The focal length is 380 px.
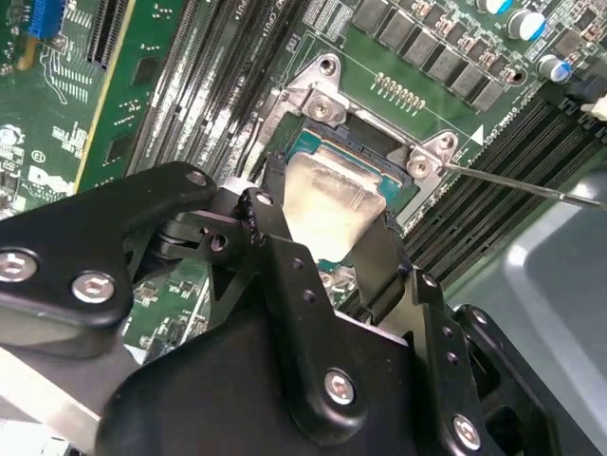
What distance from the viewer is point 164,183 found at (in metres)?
0.095

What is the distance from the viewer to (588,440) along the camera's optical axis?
84 millimetres

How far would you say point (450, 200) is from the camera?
0.163 m

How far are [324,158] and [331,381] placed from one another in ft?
0.299

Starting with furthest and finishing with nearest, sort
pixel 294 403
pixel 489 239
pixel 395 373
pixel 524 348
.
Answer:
pixel 489 239, pixel 524 348, pixel 395 373, pixel 294 403

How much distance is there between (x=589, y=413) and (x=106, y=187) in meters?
0.163

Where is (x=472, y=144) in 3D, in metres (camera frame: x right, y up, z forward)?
(0.068, 0.032, 0.148)

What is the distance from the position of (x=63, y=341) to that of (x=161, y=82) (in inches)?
4.02

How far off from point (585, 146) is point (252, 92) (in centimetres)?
13.1

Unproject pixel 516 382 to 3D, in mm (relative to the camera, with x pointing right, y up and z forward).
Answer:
(54, -39, 93)

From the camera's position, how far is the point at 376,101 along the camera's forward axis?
13.8 cm

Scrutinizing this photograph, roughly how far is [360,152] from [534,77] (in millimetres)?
67

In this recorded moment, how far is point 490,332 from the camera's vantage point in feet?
0.351

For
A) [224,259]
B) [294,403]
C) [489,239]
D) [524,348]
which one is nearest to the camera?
[294,403]

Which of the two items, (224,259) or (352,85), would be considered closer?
(224,259)

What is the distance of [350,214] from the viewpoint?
0.149 m

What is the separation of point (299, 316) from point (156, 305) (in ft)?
0.500

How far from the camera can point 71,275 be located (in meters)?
0.060

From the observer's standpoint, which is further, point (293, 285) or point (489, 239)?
point (489, 239)

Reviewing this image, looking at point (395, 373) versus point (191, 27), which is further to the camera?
point (191, 27)

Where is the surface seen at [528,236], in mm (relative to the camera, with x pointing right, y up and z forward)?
(105, -5, 173)

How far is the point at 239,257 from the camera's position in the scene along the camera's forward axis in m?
0.105

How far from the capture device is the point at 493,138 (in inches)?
5.78
